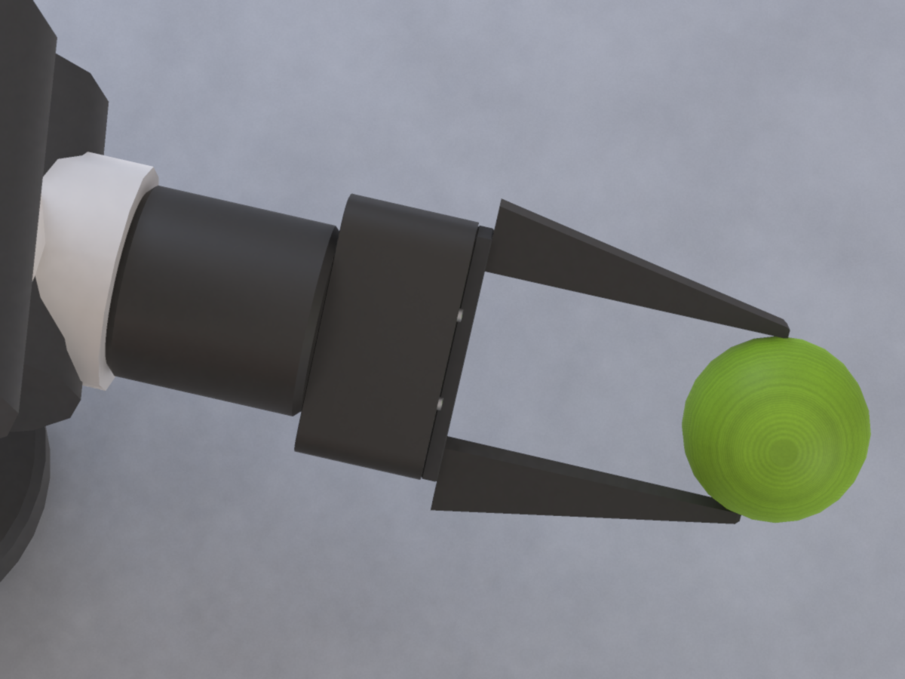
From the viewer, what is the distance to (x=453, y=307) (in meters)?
0.787

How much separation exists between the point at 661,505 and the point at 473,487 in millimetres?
69

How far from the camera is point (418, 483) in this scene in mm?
935

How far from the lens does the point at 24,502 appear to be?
880 millimetres

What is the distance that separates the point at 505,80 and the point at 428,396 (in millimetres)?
251

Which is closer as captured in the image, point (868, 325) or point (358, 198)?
point (358, 198)

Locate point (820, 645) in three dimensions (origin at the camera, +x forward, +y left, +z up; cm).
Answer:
(93.1, -15.7, -13.0)

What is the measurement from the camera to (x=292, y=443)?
935 mm

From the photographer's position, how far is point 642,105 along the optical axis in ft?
3.297

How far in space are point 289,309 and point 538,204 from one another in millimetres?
238

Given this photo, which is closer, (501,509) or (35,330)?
(35,330)

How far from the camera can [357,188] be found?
0.976 m

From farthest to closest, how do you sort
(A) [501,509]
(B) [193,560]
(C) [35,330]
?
(B) [193,560]
(A) [501,509]
(C) [35,330]

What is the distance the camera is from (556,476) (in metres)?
0.808

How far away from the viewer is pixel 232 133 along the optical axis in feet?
3.211

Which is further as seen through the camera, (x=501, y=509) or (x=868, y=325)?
(x=868, y=325)

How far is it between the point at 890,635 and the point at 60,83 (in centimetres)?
42.1

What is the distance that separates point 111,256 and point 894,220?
398 mm

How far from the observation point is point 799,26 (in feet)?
3.369

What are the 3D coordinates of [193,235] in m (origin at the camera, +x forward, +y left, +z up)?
(0.777, 0.092, 0.037)

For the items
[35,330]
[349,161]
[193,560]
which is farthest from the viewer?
[349,161]

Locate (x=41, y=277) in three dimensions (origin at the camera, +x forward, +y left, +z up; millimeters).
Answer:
(766, 144, 22)

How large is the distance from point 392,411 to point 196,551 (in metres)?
0.159
